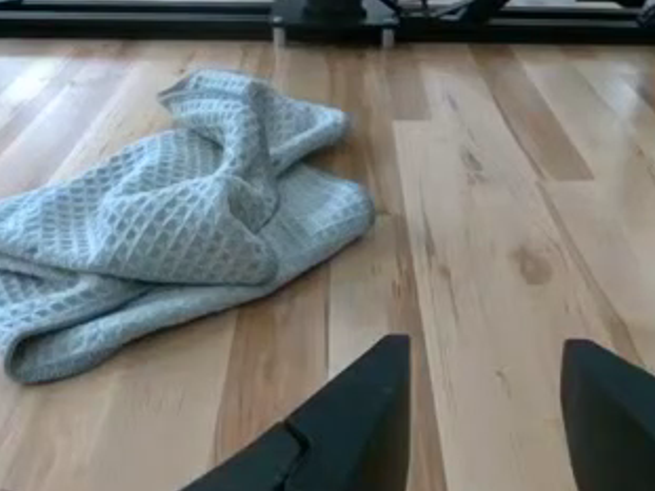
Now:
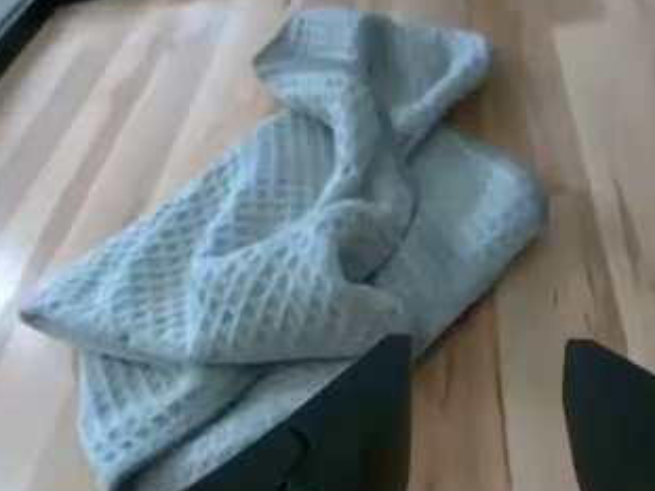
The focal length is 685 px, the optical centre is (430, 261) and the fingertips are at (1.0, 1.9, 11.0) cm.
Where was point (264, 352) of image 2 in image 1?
[154, 267]
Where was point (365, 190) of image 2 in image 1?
[246, 178]
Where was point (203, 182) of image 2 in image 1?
[110, 161]
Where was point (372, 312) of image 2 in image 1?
[244, 243]
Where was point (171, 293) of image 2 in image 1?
[75, 229]
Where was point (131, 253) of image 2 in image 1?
[43, 198]
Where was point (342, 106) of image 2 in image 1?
[235, 122]
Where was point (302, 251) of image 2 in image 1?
[200, 193]
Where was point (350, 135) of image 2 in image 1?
[239, 141]
